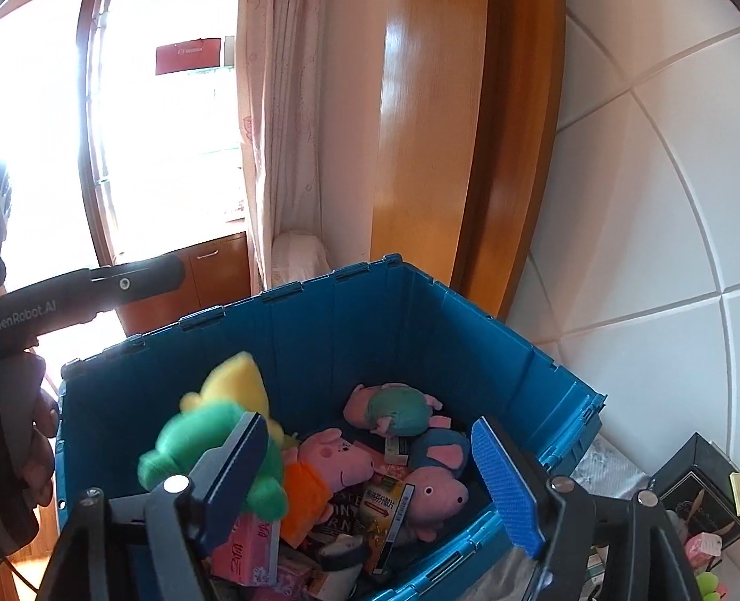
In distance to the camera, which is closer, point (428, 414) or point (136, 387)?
point (136, 387)

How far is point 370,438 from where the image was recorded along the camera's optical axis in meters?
0.561

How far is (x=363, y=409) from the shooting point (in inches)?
21.58

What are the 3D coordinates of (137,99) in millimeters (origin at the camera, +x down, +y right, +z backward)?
(-840, -915, -876)

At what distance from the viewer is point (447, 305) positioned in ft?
1.624

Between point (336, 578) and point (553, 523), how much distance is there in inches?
15.13

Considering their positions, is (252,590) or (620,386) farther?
(620,386)

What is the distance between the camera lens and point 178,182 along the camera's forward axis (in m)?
1.205

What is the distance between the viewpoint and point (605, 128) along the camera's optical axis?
45.4cm

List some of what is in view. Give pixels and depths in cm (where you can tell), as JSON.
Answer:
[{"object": "crate among pink pig plushes", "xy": [336, 461], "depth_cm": 41.5}, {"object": "dark tape roll", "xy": [341, 557], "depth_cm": 31.7}, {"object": "white tiled wall", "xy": [687, 238]}, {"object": "blue crate", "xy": [346, 312], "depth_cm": 52.6}, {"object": "black box", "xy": [703, 482]}, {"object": "curtain", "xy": [277, 105], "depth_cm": 103.7}]

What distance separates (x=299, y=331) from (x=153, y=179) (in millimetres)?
1193

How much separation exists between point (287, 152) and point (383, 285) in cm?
98.1

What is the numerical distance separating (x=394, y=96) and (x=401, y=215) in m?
0.311

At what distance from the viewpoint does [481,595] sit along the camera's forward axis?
1.053ft

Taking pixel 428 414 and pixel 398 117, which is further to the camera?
pixel 398 117

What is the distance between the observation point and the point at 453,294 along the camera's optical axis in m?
0.487

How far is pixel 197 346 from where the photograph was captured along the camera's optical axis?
15.31 inches

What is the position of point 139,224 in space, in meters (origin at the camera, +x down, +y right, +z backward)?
(-0.370, -1.032, -1.179)
